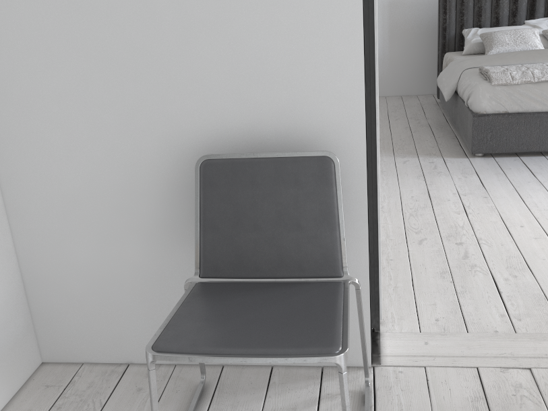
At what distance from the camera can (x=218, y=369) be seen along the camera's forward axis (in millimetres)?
2103

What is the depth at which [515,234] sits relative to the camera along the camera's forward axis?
2941 millimetres

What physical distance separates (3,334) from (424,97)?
5323mm

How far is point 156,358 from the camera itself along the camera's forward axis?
140 cm

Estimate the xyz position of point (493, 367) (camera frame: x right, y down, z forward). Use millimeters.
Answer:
(733, 543, 1978)

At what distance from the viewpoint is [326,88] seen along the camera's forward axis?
1.73m

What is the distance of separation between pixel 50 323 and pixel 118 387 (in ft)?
1.15

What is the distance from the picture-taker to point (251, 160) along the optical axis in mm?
1717

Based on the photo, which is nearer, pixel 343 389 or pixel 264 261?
pixel 343 389

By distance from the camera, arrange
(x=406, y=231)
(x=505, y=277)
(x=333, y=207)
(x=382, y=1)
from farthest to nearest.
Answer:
1. (x=382, y=1)
2. (x=406, y=231)
3. (x=505, y=277)
4. (x=333, y=207)

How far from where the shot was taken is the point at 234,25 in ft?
5.59

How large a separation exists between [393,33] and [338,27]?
16.5 feet

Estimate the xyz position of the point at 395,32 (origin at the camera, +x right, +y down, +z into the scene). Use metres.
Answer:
(1.31, -1.87, 6.36)

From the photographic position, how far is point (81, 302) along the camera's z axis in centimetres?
212

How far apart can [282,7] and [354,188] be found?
22.5 inches

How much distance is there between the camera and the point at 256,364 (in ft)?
6.91

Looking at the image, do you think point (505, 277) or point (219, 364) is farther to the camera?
point (505, 277)

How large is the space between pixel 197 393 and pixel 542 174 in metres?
2.80

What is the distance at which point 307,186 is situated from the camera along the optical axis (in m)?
1.70

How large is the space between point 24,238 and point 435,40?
5333 mm

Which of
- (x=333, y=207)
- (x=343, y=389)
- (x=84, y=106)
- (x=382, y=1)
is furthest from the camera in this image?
(x=382, y=1)

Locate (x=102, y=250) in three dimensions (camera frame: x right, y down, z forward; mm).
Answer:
(-571, 149, 2031)
